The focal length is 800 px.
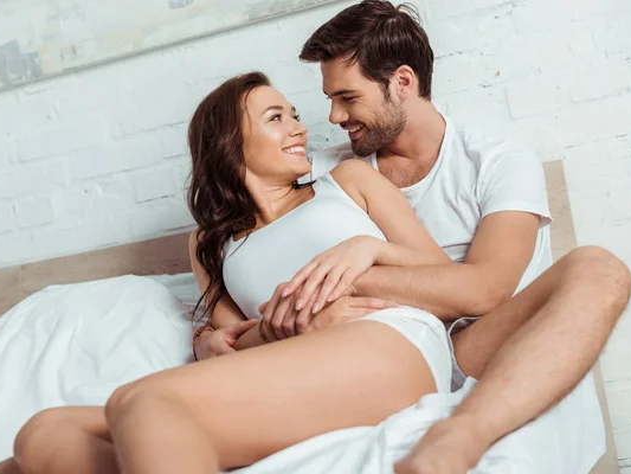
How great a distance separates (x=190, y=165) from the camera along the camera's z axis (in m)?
2.35

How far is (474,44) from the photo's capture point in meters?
2.10

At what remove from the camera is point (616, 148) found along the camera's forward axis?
2016mm

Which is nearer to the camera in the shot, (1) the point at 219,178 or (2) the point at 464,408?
(2) the point at 464,408

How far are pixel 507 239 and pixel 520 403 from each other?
53 cm

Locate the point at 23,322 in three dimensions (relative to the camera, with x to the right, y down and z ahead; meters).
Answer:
(-0.69, 0.20, 1.91)

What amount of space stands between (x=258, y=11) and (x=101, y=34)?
1.67ft

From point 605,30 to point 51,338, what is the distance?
1531 mm

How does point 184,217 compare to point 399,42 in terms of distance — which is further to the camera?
point 184,217

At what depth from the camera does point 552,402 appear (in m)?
1.21

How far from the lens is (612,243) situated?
2.02 meters

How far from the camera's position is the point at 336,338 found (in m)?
1.25

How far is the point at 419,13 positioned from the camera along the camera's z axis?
213cm

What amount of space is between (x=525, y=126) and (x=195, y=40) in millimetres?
962

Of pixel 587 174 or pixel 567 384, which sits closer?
pixel 567 384

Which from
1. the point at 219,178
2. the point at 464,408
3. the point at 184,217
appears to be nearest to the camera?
the point at 464,408

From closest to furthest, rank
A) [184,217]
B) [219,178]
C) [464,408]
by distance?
[464,408] < [219,178] < [184,217]

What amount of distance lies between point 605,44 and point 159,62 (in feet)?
4.07

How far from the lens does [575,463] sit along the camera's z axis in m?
1.27

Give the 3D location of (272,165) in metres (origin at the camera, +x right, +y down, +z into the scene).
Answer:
(-0.10, -0.16, 1.80)

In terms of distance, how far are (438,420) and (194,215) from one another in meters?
0.90

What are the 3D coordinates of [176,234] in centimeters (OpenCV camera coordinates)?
(-40, -1, 233)

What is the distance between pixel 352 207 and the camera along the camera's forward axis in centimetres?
169
